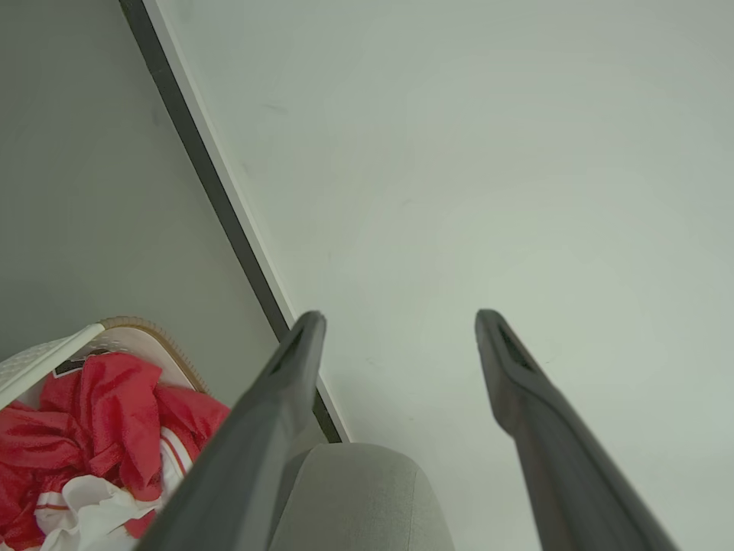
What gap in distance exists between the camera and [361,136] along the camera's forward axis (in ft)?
2.109

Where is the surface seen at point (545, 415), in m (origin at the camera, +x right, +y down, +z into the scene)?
(0.035, 0.028, 0.070)

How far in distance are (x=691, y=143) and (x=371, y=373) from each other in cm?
74.9

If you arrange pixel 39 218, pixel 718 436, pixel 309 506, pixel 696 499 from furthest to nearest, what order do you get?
pixel 696 499 → pixel 718 436 → pixel 309 506 → pixel 39 218

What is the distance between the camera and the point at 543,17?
0.513 meters

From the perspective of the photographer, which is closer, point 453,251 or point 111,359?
point 111,359

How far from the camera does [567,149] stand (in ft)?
1.908

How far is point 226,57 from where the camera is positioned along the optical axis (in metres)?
0.631

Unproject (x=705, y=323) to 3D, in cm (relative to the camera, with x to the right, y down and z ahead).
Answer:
(65.2, 9.1, 65.5)

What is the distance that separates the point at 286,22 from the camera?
0.588 m

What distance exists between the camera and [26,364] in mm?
296

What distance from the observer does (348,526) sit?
572 millimetres

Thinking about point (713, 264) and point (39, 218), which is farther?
point (713, 264)

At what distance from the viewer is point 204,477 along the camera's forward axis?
6.2cm

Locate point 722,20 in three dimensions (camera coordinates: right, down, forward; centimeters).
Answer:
(48.3, -35.0, 46.2)

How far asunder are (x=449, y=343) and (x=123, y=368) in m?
0.600

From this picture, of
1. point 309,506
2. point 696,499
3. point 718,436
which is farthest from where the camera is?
point 696,499

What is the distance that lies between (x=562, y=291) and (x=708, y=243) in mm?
251

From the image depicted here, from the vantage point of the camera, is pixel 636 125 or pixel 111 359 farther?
pixel 636 125

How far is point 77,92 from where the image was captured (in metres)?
0.534

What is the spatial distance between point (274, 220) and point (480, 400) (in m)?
0.619

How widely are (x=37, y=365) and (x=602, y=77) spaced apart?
2.422 feet

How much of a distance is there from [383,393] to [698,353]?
682mm
